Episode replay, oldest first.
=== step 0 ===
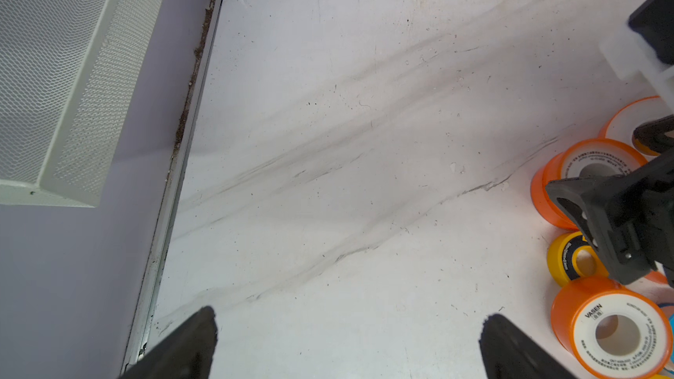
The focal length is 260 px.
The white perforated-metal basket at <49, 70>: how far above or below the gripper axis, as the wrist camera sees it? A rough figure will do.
72 millimeters up

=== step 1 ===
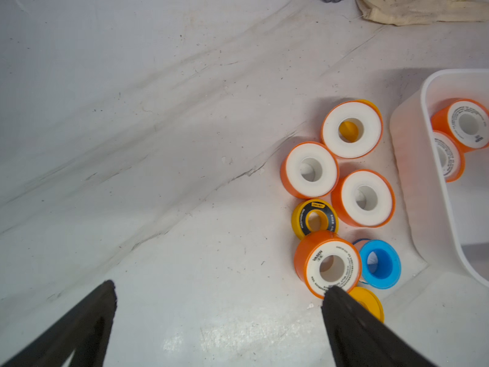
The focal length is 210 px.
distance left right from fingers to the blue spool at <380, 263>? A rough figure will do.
200 millimeters to the right

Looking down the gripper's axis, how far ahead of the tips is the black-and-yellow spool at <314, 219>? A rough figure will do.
~160 millimeters

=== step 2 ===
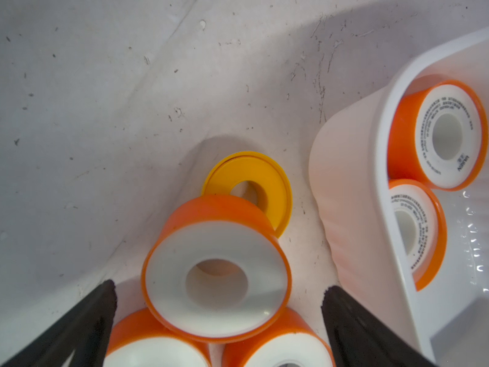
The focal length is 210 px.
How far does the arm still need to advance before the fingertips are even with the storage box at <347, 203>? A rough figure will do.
~28 millimeters

